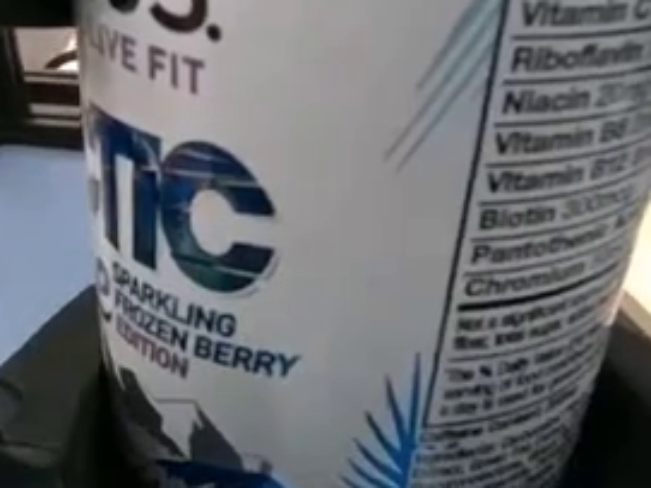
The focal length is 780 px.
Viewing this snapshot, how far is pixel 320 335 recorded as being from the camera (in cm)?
6.3

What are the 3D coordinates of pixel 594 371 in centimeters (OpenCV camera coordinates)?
(2.6, 1.2, 7.8)

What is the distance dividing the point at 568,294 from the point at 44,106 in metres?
0.516

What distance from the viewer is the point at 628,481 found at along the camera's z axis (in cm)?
7.8

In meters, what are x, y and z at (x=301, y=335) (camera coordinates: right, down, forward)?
(-0.002, 0.007, 0.064)

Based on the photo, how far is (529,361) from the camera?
68 mm

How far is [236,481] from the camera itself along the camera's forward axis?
0.073m

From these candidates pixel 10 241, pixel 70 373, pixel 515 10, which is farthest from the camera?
pixel 10 241

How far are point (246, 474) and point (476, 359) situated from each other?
24 mm

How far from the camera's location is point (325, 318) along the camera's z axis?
6.3 centimetres

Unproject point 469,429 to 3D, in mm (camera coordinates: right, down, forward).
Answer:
(12, 16, 69)

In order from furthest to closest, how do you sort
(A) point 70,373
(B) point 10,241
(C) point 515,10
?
(B) point 10,241 → (A) point 70,373 → (C) point 515,10

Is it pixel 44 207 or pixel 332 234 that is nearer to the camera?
pixel 332 234

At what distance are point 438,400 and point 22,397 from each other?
0.122ft

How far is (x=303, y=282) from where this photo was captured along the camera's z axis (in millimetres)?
61

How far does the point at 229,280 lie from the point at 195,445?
19 millimetres

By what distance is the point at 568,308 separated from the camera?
67 mm

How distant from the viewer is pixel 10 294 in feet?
1.348

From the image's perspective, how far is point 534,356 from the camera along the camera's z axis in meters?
0.068

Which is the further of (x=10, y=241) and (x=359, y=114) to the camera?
(x=10, y=241)

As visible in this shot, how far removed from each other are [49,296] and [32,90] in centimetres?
18.6
